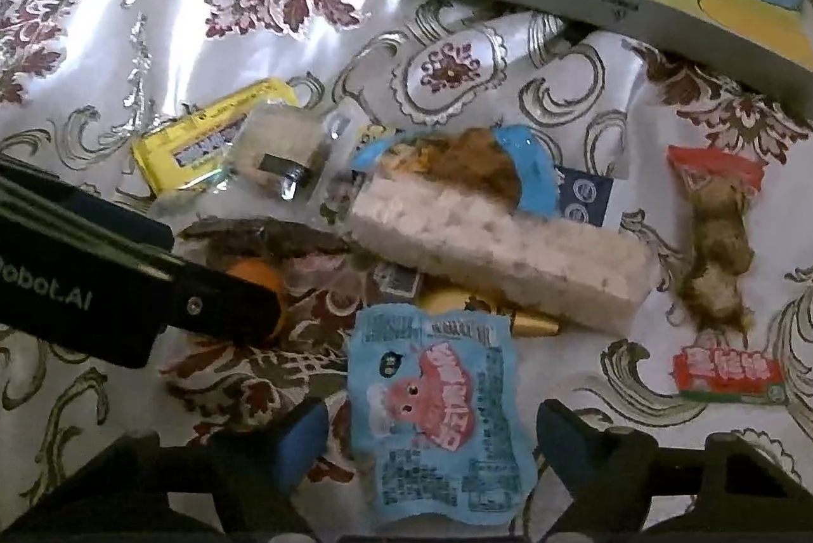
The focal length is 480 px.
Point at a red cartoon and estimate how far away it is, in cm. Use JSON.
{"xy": [434, 399], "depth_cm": 16.3}
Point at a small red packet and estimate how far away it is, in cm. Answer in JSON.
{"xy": [720, 373], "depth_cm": 18.5}
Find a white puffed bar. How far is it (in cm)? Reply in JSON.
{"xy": [593, 276], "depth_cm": 18.1}
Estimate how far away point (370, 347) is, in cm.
18.0
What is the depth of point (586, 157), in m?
0.23
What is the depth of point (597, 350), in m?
0.20
